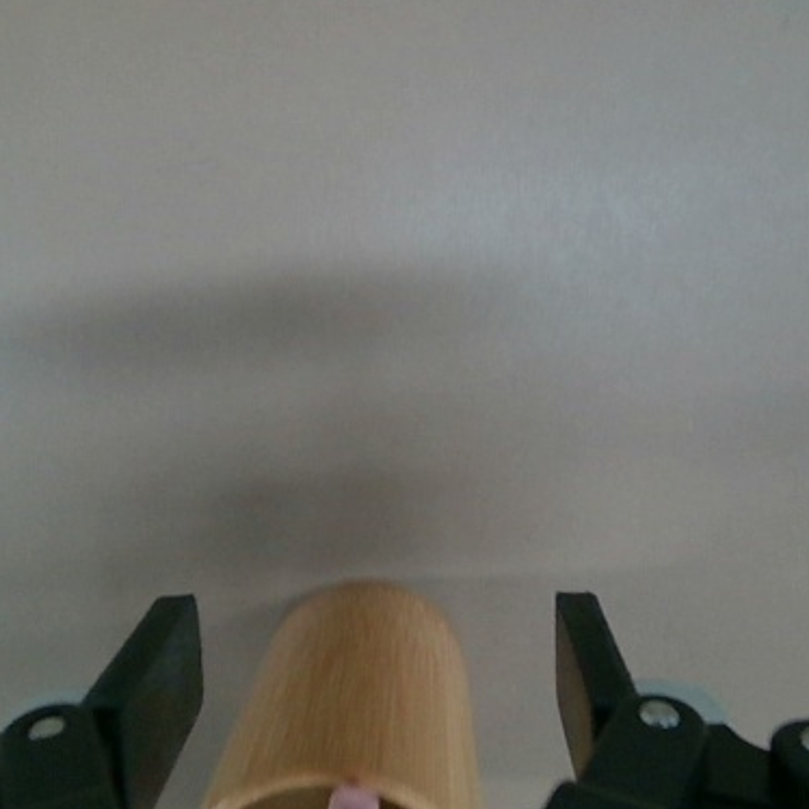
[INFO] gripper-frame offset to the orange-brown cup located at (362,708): 0.8 cm to the left / 5.9 cm down / 6.8 cm forward
